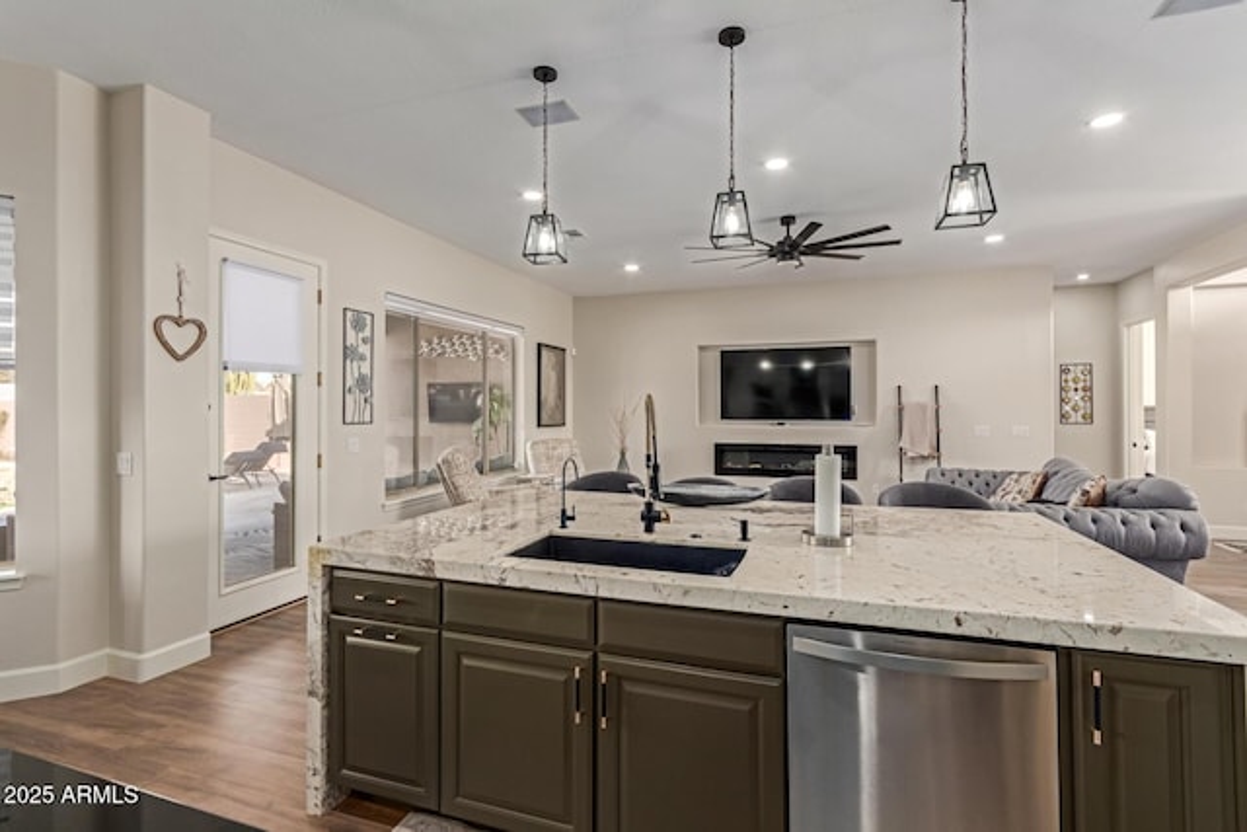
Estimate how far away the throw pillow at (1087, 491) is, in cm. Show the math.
Edge pixels: (1071, 495), (1105, 495)
True span ~ 24.2 cm
Span in pixels = 1105 - 1071 = 34 px
Focal length ~ 620 px
Depth = focal length * true span / span in pixels = 620 * 24.2 / 34 = 441.3 cm
